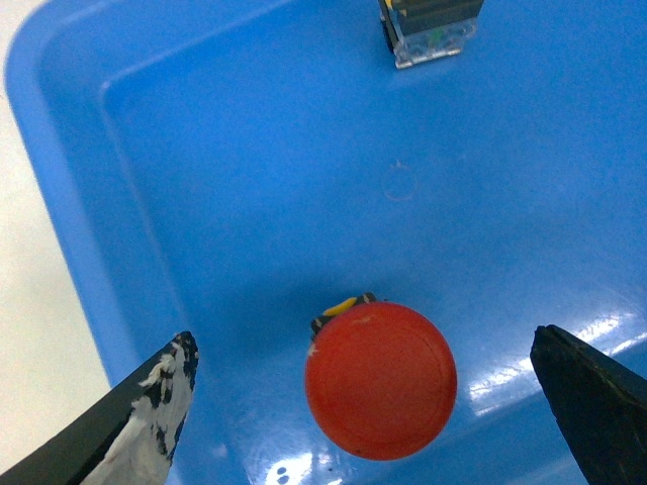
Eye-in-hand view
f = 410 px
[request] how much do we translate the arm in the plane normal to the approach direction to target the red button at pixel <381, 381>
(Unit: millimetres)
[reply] 3 mm right and 8 mm down
